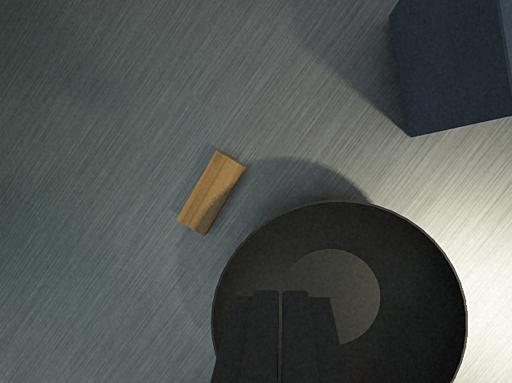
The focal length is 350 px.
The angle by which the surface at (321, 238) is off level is 37°.
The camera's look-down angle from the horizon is 82°.
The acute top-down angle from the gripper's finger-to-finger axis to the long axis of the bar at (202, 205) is 60°.
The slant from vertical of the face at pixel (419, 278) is 45°.
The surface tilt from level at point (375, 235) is 43°.
